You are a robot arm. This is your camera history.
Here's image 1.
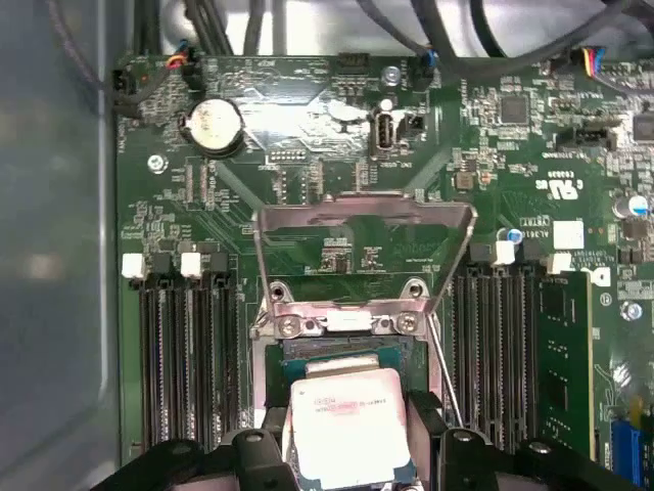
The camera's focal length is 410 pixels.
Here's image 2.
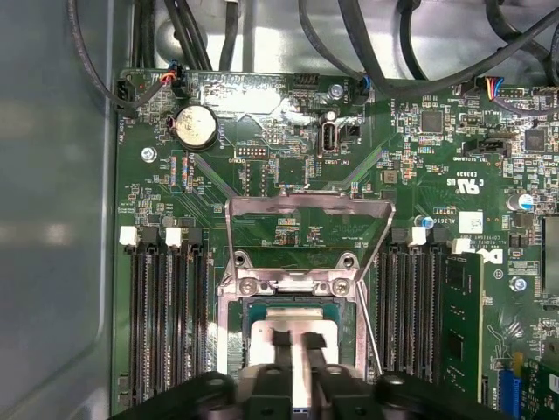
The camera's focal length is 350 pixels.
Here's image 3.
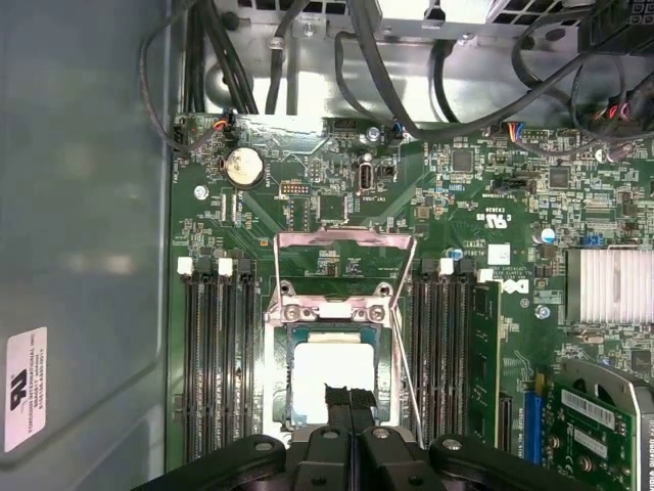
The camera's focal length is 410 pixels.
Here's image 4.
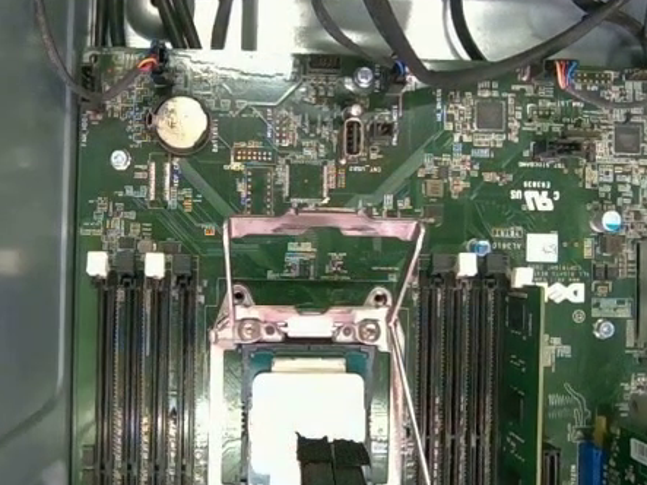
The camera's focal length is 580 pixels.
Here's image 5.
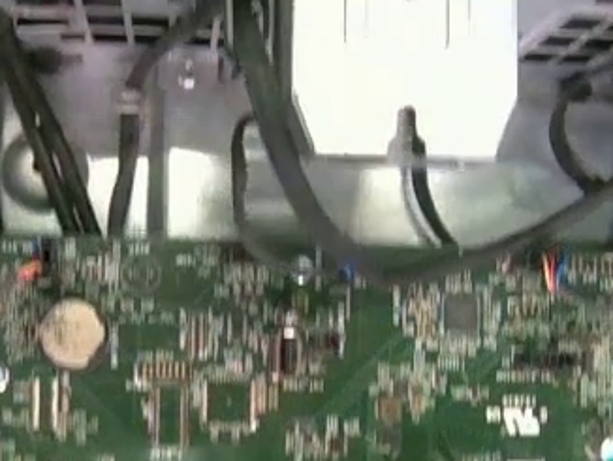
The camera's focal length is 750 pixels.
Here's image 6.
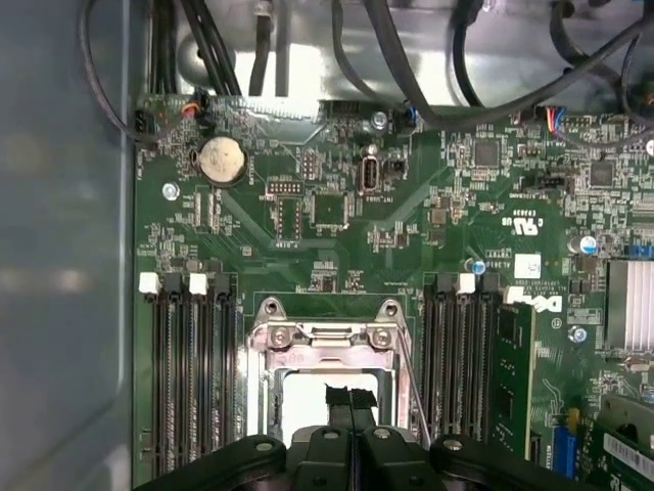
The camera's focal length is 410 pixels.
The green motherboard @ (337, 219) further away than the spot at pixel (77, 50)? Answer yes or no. Yes.
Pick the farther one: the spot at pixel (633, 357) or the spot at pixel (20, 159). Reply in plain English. Comparing the spot at pixel (633, 357) with the spot at pixel (20, 159), the object at greater depth is the spot at pixel (633, 357).
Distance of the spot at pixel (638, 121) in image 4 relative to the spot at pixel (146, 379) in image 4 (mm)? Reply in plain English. The distance separating the spot at pixel (146, 379) in image 4 and the spot at pixel (638, 121) in image 4 is roughly 225 millimeters.
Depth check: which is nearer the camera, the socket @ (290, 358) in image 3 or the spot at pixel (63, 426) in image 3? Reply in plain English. Comparing the socket @ (290, 358) in image 3 and the spot at pixel (63, 426) in image 3, the smaller distance from the camera belongs to the spot at pixel (63, 426) in image 3.
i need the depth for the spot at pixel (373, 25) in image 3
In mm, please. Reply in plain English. The camera sees the spot at pixel (373, 25) in image 3 at a depth of 157 millimeters.
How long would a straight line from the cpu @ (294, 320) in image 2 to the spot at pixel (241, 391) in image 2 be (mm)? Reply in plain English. The distance of the cpu @ (294, 320) in image 2 from the spot at pixel (241, 391) in image 2 is about 76 millimeters.
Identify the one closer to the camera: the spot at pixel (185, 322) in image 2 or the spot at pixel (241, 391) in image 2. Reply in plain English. Between the spot at pixel (185, 322) in image 2 and the spot at pixel (241, 391) in image 2, the one that comes first in depth is the spot at pixel (241, 391) in image 2.
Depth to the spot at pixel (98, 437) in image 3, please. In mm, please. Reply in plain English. The spot at pixel (98, 437) in image 3 sits 152 millimeters from the camera.
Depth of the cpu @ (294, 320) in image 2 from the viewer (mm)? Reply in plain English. The cpu @ (294, 320) in image 2 sits 168 millimeters from the camera.
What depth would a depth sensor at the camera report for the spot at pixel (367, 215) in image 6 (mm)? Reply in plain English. Seen from the camera, the spot at pixel (367, 215) in image 6 lies at a depth of 191 millimeters.
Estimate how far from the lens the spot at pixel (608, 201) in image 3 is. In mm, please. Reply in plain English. The camera is separated from the spot at pixel (608, 201) in image 3 by 237 millimeters.
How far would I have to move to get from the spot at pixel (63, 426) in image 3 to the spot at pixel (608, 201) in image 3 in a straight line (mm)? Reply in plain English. The spot at pixel (63, 426) in image 3 and the spot at pixel (608, 201) in image 3 are 288 millimeters apart.
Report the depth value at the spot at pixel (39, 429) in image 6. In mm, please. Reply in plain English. The spot at pixel (39, 429) in image 6 is at a depth of 124 millimeters.
